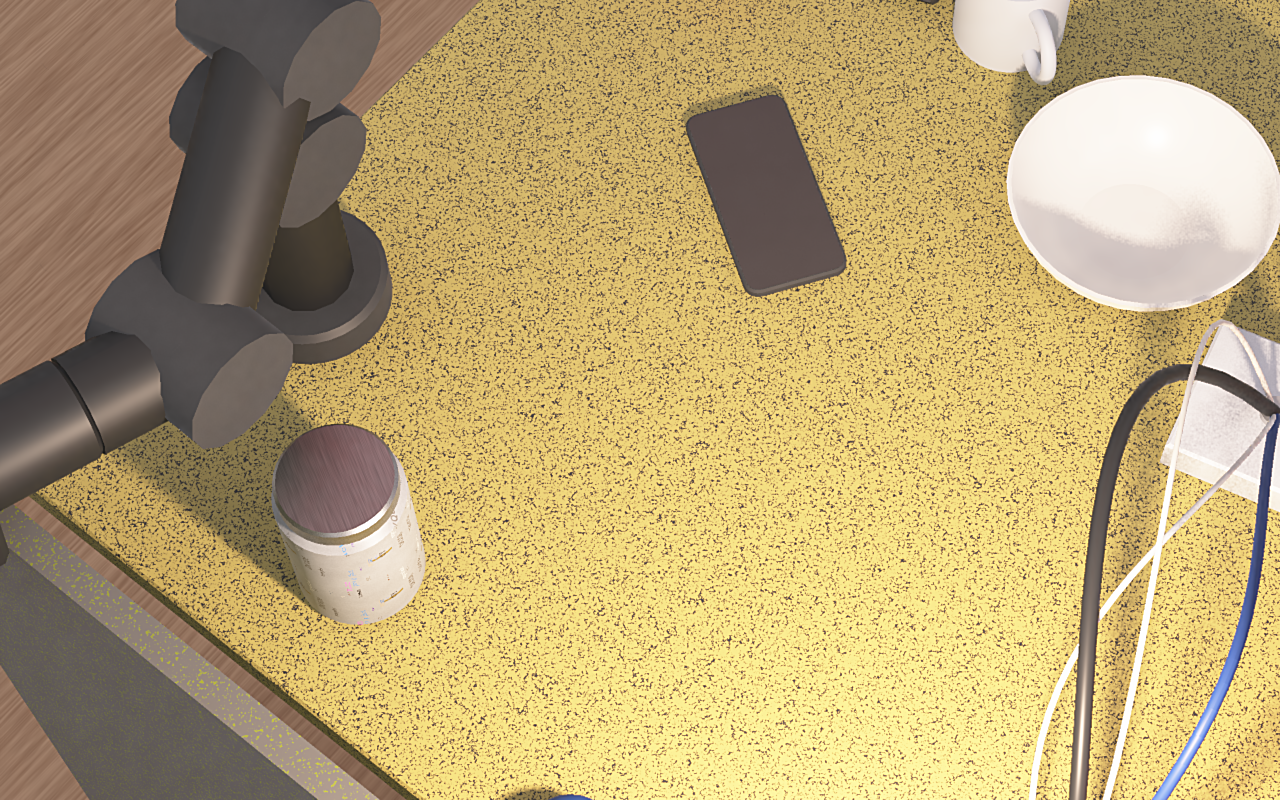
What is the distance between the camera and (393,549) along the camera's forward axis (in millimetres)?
1538

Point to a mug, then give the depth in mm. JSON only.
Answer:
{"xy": [1012, 34], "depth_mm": 1744}

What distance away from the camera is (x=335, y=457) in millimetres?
1518

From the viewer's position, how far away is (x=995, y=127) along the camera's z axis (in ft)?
5.78

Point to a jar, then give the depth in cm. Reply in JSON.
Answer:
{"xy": [348, 523], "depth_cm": 149.9}

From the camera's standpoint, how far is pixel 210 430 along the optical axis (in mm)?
1453

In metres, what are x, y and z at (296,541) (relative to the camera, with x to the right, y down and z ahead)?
(-0.199, 0.082, 1.515)

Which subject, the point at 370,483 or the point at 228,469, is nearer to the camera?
the point at 370,483

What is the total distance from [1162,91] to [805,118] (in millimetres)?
237

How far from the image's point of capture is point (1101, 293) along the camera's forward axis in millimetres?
1682

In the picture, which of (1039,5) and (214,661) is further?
(214,661)

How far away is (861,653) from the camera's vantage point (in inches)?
62.61

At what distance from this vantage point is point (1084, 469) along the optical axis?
5.390 feet

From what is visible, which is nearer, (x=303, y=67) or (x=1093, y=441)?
(x=303, y=67)

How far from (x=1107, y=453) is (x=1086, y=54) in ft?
1.37

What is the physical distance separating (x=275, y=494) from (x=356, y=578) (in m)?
0.07

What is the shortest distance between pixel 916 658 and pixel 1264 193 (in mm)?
383

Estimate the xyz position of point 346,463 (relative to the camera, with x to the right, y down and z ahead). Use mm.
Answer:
(-170, 37, 1516)

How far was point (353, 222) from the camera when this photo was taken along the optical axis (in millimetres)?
1702
